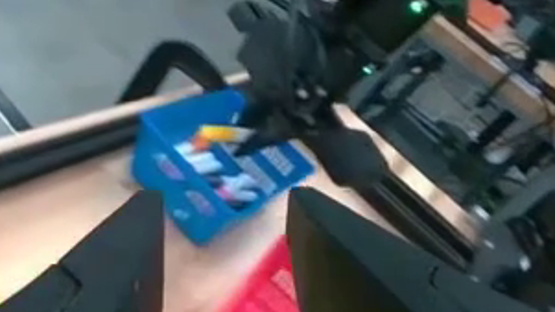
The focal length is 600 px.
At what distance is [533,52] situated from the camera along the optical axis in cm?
192.9

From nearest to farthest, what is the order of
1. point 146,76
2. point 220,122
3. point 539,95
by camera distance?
point 220,122, point 146,76, point 539,95

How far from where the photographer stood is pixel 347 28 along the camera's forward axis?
0.443 m

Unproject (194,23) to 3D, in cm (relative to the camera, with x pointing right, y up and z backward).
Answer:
(-43.8, 69.5, -306.6)

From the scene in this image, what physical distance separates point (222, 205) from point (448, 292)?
15.13 inches

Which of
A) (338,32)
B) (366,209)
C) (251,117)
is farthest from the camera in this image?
(366,209)

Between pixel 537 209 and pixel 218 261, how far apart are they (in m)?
0.393

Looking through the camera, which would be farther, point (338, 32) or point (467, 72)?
point (467, 72)

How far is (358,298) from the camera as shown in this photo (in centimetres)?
8.1

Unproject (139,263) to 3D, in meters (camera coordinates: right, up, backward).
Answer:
(-0.018, -0.013, -0.075)

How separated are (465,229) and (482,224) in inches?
1.81

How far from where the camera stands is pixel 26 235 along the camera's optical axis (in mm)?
380

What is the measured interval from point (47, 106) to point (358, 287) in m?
1.947

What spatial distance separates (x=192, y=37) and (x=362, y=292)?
2.935 meters

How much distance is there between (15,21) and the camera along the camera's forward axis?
210.6 centimetres

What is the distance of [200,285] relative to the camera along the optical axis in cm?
44.9

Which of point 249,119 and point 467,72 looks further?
point 467,72

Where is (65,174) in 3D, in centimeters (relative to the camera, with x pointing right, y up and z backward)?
(-16.4, -1.5, -44.4)

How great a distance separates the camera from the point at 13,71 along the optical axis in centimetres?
188.9

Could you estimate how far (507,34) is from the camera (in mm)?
2054

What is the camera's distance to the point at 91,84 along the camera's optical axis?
211.7 centimetres

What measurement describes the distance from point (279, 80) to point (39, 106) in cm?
160.8

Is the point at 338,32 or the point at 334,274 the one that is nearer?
the point at 334,274
